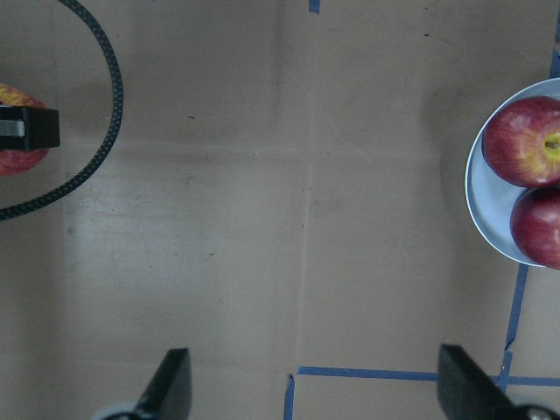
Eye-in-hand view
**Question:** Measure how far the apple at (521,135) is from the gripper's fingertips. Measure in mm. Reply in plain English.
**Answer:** Straight-line range from the fingertips to the apple at (521,135): 282 millimetres.

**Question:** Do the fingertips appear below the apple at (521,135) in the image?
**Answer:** Yes.

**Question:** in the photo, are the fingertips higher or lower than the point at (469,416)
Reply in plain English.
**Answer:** The fingertips are higher in the photo.

